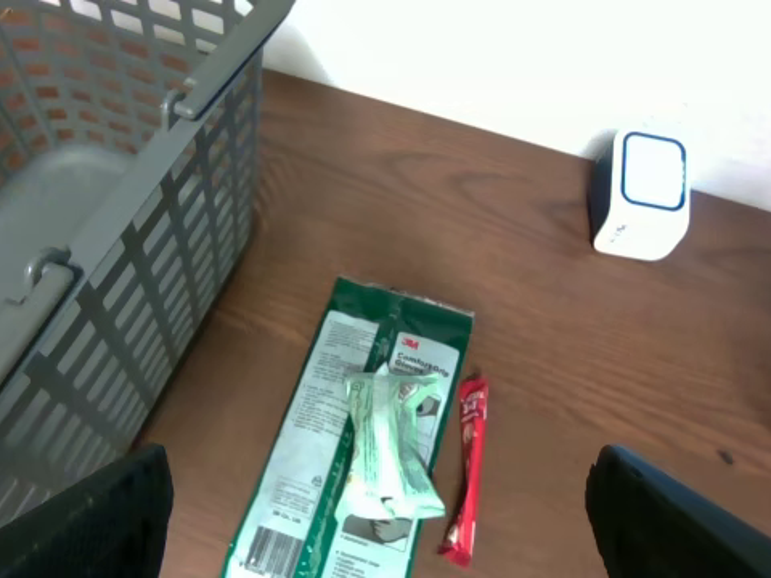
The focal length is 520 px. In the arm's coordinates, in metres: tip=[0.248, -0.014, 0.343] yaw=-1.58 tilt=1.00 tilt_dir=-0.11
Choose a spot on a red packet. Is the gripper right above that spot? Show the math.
Red packet: at (456, 548)
Where the gripper would land: (301, 569)
Error right in the picture ≈ 0.117 m
Error up in the picture ≈ 0.015 m
Picture right, in the arm's axes = (cos(yaw), sin(yaw)) = (cos(-1.58), sin(-1.58)) = (-0.009, -1.000)
Picture up, in the arm's axes = (-sin(yaw), cos(yaw)) = (1.000, -0.009)
Move = error right × picture right + error up × picture up = 0.117 × (-0.009, -1.000) + 0.015 × (1.000, -0.009) = (0.014, -0.117) m
Goal = tip + move = (0.248, -0.014) + (0.014, -0.117) = (0.262, -0.131) m
Length of the move = √(0.014² + (-0.117)²) = 0.118 m
Lined up (within 0.02 m)? 0.118 ≥ 0.02, so no
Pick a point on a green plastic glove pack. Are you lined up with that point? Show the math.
Green plastic glove pack: at (392, 334)
Where the gripper would land: (301, 569)
Error right in the picture ≈ 0.069 m
Error up in the picture ≈ 0.197 m
Picture right, in the arm's axes = (cos(yaw), sin(yaw)) = (cos(-1.58), sin(-1.58)) = (-0.009, -1.000)
Picture up, in the arm's axes = (-sin(yaw), cos(yaw)) = (1.000, -0.009)
Move = error right × picture right + error up × picture up = 0.069 × (-0.009, -1.000) + 0.197 × (1.000, -0.009) = (0.196, -0.071) m
Goal = tip + move = (0.248, -0.014) + (0.196, -0.071) = (0.444, -0.085) m
Length of the move = √(0.196² + (-0.071)²) = 0.208 m
Lined up (within 0.02 m)? 0.208 ≥ 0.02, so no
